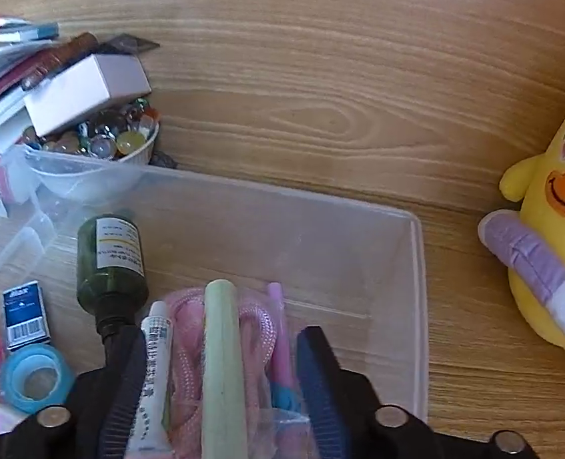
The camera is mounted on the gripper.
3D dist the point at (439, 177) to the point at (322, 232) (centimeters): 15.5
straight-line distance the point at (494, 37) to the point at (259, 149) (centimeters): 21.1
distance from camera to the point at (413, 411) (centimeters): 13.1
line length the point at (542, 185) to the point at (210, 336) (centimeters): 22.3
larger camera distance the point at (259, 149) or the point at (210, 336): point at (259, 149)
